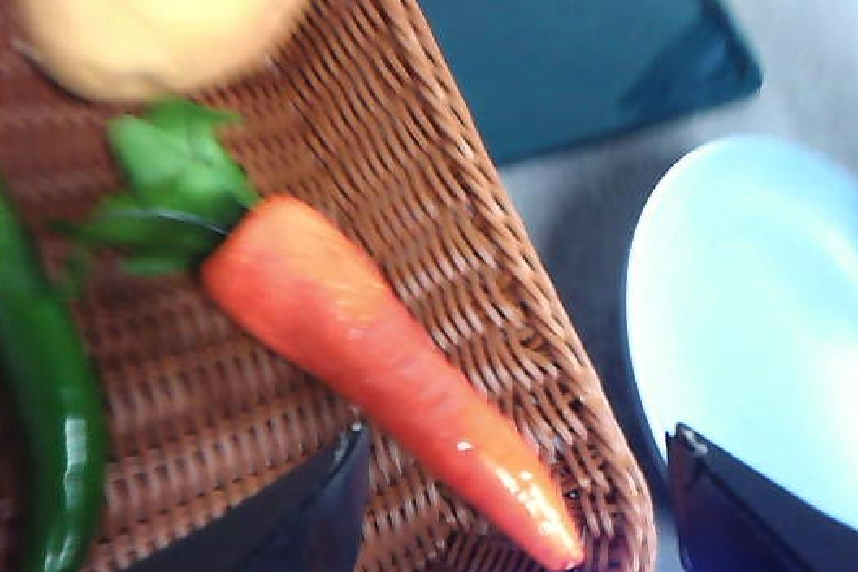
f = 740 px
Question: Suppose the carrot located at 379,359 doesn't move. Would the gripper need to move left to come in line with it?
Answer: Yes.

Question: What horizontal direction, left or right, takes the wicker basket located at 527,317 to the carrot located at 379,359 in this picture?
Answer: left

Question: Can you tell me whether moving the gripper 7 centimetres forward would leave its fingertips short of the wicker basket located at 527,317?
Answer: Yes.

